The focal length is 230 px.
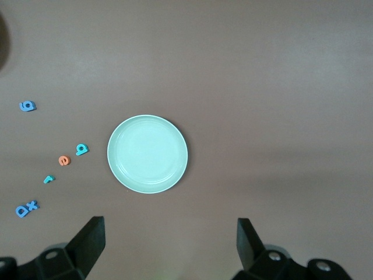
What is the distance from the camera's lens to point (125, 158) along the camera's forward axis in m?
0.58

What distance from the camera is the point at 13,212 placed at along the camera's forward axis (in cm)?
62.3

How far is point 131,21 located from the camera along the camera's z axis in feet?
1.71

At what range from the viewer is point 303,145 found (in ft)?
1.85

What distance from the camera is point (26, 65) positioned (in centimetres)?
54.6

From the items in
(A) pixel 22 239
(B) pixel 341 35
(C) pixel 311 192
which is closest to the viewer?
(B) pixel 341 35

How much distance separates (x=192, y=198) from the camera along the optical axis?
0.60 metres

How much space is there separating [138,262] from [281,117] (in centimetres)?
55.7

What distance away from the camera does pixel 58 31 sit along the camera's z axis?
52.9 centimetres

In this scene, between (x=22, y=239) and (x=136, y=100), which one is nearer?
(x=136, y=100)

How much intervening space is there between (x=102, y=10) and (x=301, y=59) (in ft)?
1.57

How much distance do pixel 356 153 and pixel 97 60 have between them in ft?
2.24

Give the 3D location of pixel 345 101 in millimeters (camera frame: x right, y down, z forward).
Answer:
(383, -96, 542)

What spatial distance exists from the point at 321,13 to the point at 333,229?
21.55 inches

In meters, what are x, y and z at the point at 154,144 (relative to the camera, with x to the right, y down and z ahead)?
(-0.084, 0.009, 0.570)

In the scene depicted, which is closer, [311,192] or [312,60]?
[312,60]

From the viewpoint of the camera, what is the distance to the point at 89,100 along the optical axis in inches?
21.97
